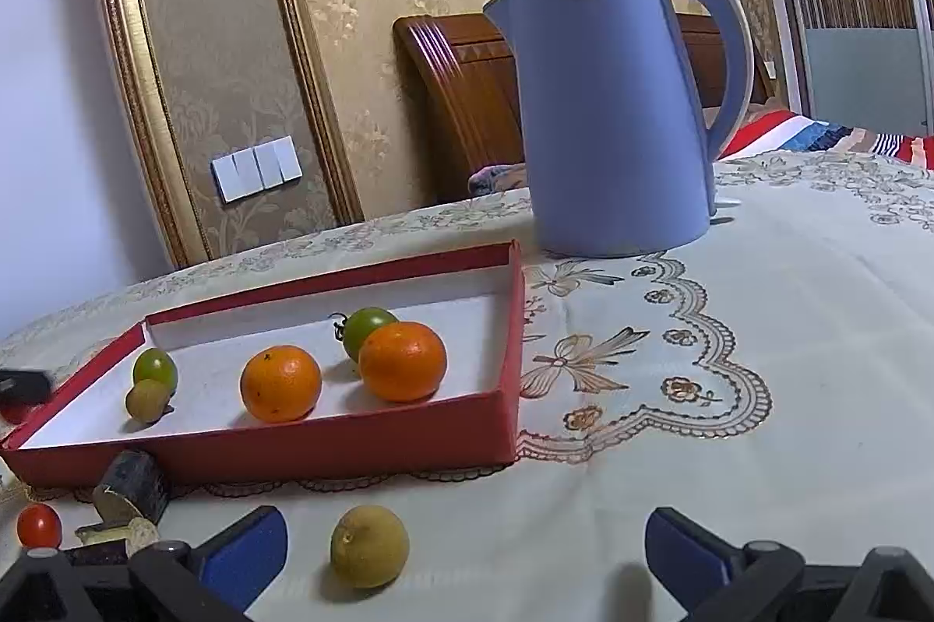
Does the orange at 280,381 sit sideways between the blue kettle and the image's left edge?
=> Yes.
As the camera sees it, on which side, left or right, is the yellow-green fruit at 367,539 free to be touched without a sideways swipe also catching the blue kettle?
=> Left.
A caption banner slides in from one edge of the photo. From which edge, top or bottom, must it come to cover the orange at 280,381 before the yellow-green fruit at 367,539?
=> Top.
In a re-render with exponential distance fog, which would show weaker contrast, the yellow-green fruit at 367,539 or the blue kettle?
=> The blue kettle.
Scanning the photo from top to bottom, which of the yellow-green fruit at 367,539 or the orange at 280,381 would you reach last?
=> The yellow-green fruit.
